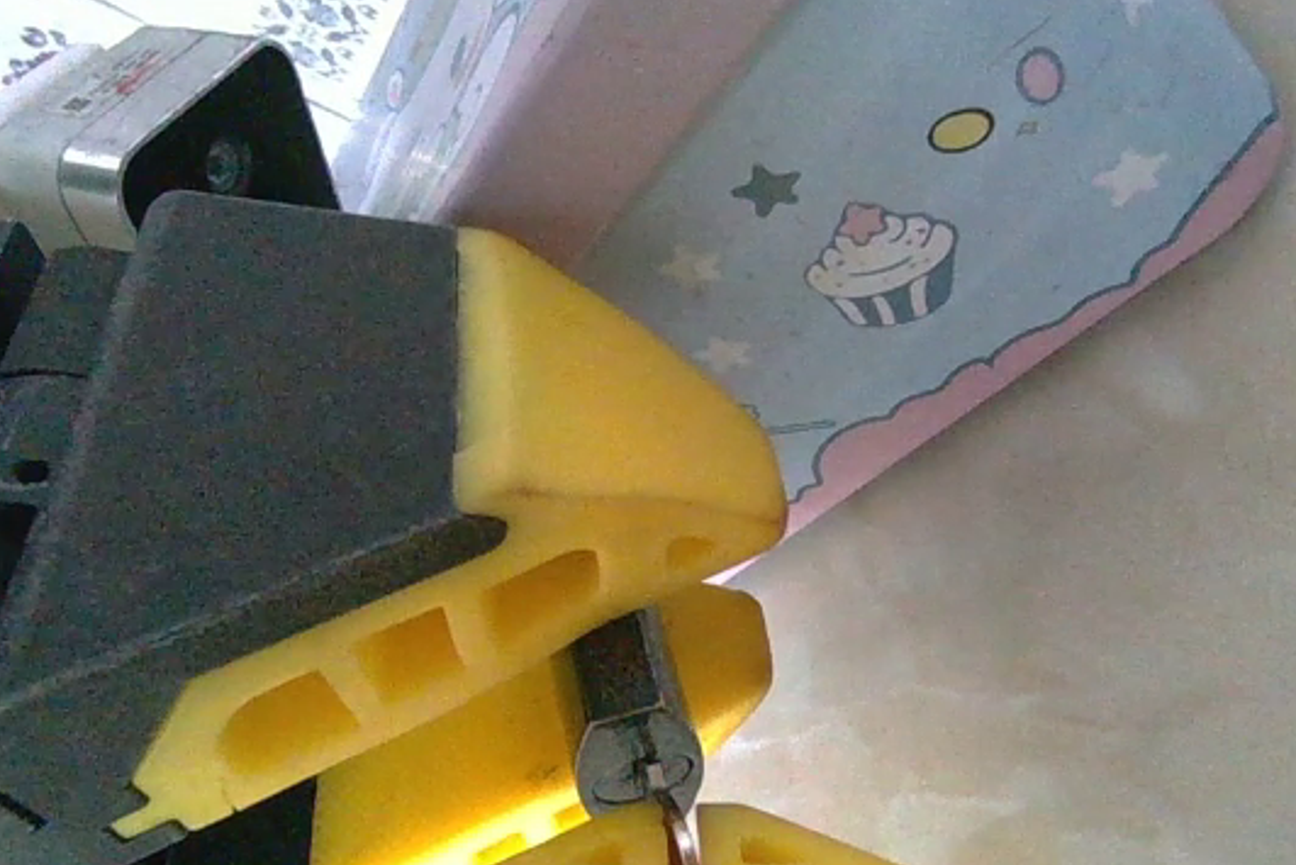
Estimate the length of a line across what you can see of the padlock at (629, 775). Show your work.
Actual span ≈ 1.3 cm
Endpoints: (576, 776), (702, 774)
Apparent span = √((702 − 576)² + (776 − 774)²) = 126 px
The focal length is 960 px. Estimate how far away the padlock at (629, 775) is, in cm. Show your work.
Depth = focal length × actual span / apparent span = 960 × 1.3 / 126 = 9.9 cm
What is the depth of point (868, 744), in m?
0.13
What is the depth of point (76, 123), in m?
0.14
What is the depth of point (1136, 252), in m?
0.11
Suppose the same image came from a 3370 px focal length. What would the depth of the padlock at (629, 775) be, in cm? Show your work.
Depth = focal length × actual span / apparent span = 3370 × 1.3 / 126 = 34.8 cm
